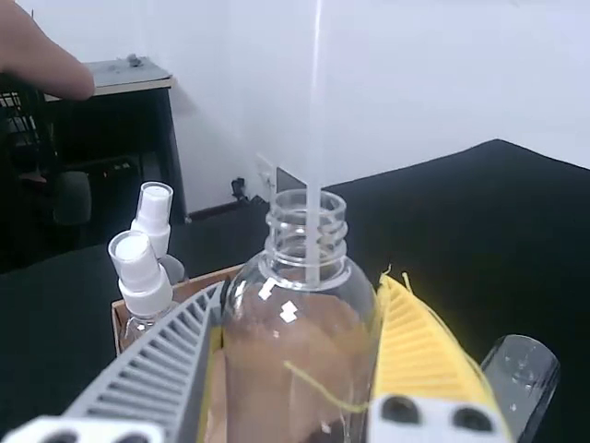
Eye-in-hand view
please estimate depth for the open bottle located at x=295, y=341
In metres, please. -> ~0.106 metres.
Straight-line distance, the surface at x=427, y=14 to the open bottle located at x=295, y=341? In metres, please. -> ~0.899 metres.
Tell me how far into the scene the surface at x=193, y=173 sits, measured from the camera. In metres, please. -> ~1.873 metres.
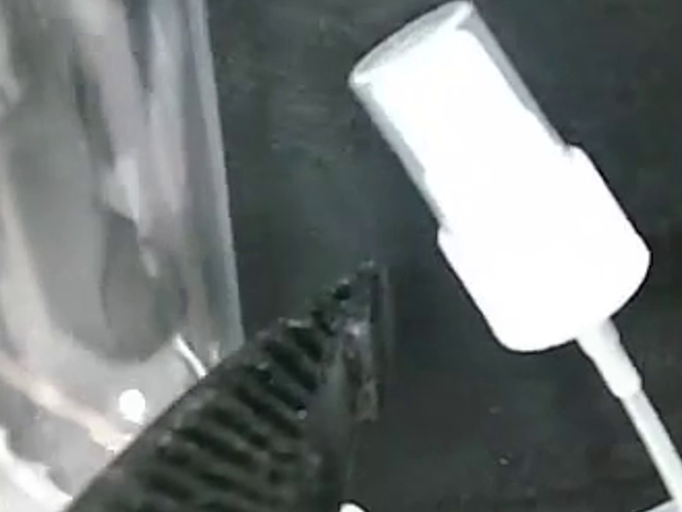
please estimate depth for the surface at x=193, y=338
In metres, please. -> ~0.150 metres.
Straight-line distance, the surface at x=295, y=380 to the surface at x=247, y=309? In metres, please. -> ~0.042 metres.
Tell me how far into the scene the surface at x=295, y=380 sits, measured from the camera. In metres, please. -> ~0.113 metres.
